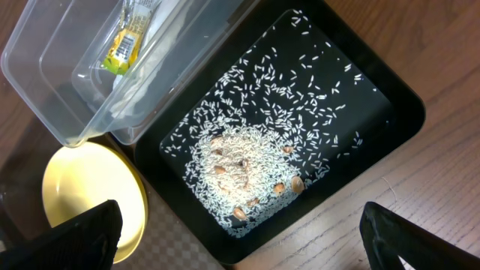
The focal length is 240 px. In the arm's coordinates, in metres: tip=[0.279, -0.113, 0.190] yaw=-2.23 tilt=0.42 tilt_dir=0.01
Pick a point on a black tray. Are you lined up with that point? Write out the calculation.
Black tray: at (388, 119)
Where the gripper would land: (283, 147)
Offset right in the image ~ 0.108 m
Offset up in the image ~ 0.034 m
Image right, in the arm's axes = (cos(yaw), sin(yaw)) = (cos(-2.23), sin(-2.23)) = (-0.612, -0.790)
Image up, in the arm's axes = (-sin(yaw), cos(yaw)) = (0.790, -0.612)
Move = offset right * image right + offset up * image up = 0.108 * (-0.612, -0.790) + 0.034 * (0.790, -0.612) = (-0.039, -0.106) m
Target = tip + move = (0.279, -0.113) + (-0.039, -0.106) = (0.240, -0.219) m
Length of the move = sqrt((-0.039)**2 + (-0.106)**2) = 0.113 m
Lined up (within 0.02 m)? 0.113 >= 0.02, so no
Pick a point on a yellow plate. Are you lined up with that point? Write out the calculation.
Yellow plate: at (91, 176)
Where the gripper would land: (283, 147)
Offset right in the image ~ -0.285 m
Offset up in the image ~ -0.059 m
Image right, in the arm's axes = (cos(yaw), sin(yaw)) = (cos(-2.23), sin(-2.23)) = (-0.612, -0.790)
Image up, in the arm's axes = (-sin(yaw), cos(yaw)) = (0.790, -0.612)
Move = offset right * image right + offset up * image up = -0.285 * (-0.612, -0.790) + (-0.059) * (0.790, -0.612) = (0.128, 0.261) m
Target = tip + move = (0.279, -0.113) + (0.128, 0.261) = (0.407, 0.148) m
Length of the move = sqrt(0.128**2 + 0.261**2) = 0.291 m
Lined up (within 0.02 m)? 0.291 >= 0.02, so no
